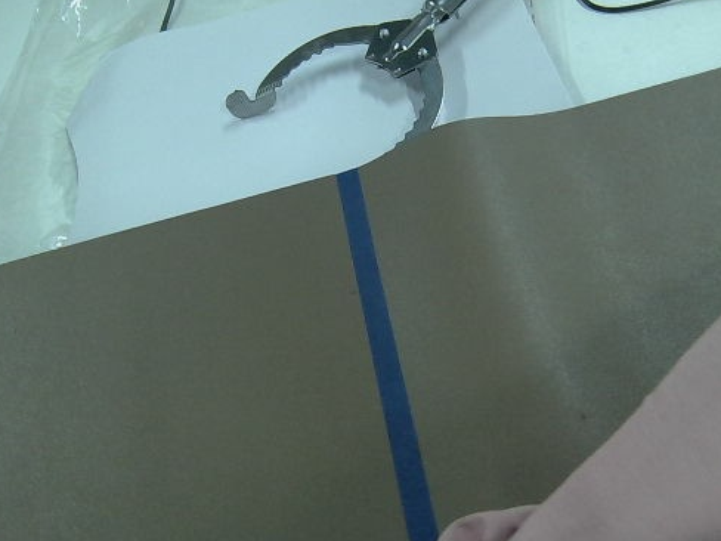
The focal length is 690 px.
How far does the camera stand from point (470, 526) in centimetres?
19.0

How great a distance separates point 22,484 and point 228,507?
0.283 feet

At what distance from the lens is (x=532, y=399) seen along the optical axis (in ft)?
0.779

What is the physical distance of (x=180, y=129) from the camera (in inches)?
19.39

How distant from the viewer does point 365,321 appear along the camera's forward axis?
26.8 cm

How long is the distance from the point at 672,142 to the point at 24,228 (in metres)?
0.411

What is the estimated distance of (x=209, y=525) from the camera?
0.241 meters

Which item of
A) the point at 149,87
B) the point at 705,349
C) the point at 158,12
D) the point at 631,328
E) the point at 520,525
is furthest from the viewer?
the point at 158,12

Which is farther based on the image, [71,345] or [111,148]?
[111,148]

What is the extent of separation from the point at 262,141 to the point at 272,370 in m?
0.241

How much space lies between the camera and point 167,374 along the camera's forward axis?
10.88 inches

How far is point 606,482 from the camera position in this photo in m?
0.188

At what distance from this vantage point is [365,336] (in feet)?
0.869

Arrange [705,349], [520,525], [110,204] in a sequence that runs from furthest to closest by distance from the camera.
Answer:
[110,204], [705,349], [520,525]

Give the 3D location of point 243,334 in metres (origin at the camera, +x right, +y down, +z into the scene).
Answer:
(-0.047, 0.026, 0.278)

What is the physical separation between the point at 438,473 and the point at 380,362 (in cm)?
4.7

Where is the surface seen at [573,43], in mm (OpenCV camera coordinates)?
(142, -151, 458)

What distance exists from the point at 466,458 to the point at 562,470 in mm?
32

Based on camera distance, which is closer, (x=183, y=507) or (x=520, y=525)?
(x=520, y=525)

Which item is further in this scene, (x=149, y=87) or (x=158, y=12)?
(x=158, y=12)

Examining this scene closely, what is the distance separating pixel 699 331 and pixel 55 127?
47.0 centimetres

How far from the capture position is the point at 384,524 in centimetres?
22.7

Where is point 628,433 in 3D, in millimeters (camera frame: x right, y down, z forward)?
(78, 47, 195)
